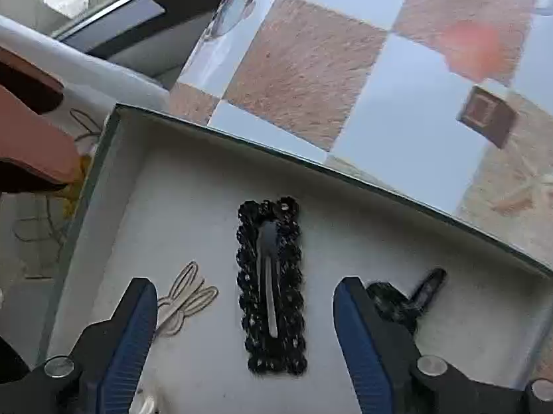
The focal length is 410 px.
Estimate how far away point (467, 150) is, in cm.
15.8
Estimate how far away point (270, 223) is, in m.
0.180
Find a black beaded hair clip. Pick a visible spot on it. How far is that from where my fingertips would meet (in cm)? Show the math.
Where the fingertips would meet: at (247, 297), depth ≈ 12.9 cm
Black beaded hair clip: at (271, 255), depth ≈ 17.7 cm
Forward = object depth - fingertip depth = 17.7 - 12.9 = 4.8 cm
Right of the fingertips ≈ 1.1 cm
Down from the fingertips ≈ -0.6 cm
Straight-line distance = √(forward² + right² + down²) = √(4.8² + 1.1² + (-0.6)²) = 5.0 cm
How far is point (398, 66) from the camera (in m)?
0.173
